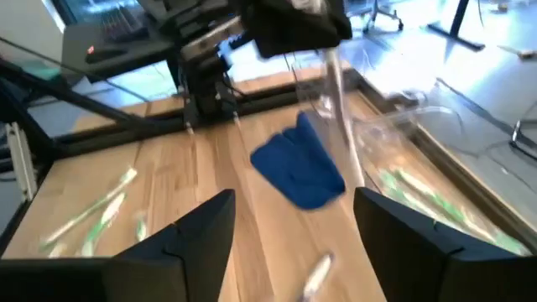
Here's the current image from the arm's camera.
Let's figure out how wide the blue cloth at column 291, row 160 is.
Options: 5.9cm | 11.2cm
11.2cm
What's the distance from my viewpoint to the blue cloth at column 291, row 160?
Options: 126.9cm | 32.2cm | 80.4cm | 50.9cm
50.9cm
